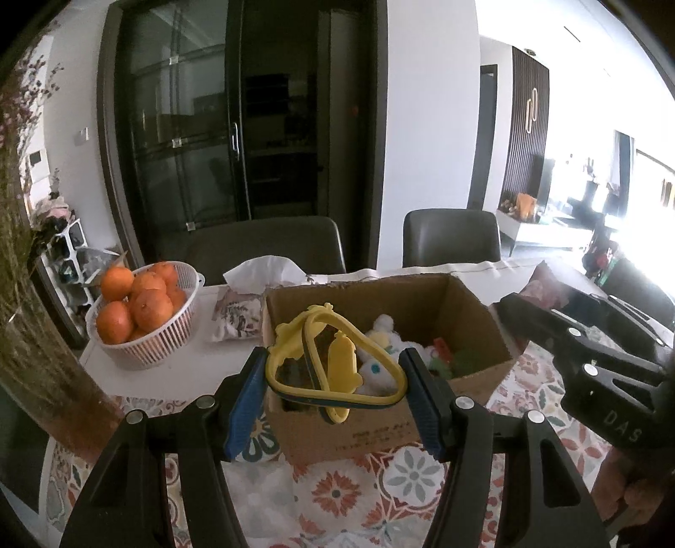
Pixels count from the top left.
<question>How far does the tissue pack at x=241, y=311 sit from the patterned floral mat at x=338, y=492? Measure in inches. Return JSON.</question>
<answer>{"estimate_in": 11.8}</answer>
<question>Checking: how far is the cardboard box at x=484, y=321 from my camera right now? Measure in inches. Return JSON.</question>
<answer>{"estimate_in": 9.8}</answer>
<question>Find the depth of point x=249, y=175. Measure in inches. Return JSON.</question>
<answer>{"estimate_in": 50.4}</answer>
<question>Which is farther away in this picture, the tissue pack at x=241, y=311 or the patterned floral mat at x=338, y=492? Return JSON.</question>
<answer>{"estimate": "tissue pack"}</answer>
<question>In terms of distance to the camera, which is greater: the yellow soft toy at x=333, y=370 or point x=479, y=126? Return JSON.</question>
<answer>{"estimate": "point x=479, y=126"}</answer>
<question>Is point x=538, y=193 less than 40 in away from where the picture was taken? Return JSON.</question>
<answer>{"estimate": false}</answer>
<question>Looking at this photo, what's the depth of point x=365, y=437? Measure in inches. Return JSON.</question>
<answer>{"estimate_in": 8.4}</answer>
